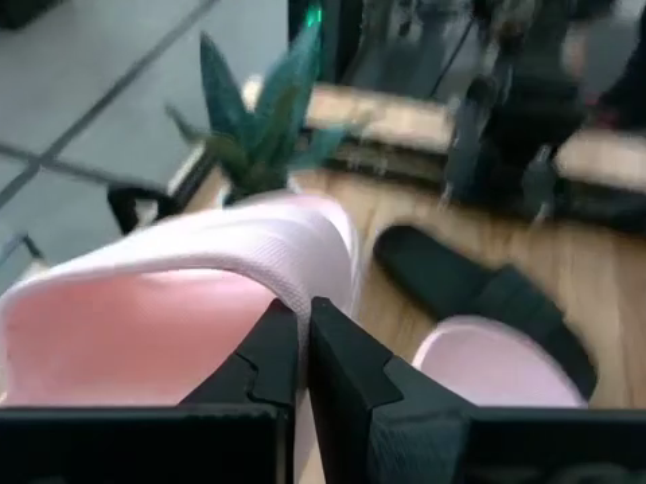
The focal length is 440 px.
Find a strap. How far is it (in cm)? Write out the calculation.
Location: (509, 301)
Opposite edges: (485, 286), (594, 364)
Size in pixels = sqrt((594 - 485)^2 + (364 - 286)^2) = 134 px
True size ≈ 12.5 cm
Distance = focal length * true size / size in pixels = 440 * 12.5 / 134 = 41.0 cm
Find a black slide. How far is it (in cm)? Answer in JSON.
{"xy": [458, 288], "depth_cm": 44.7}
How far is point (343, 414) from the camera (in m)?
0.07
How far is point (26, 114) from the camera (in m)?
2.33
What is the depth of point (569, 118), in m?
0.43
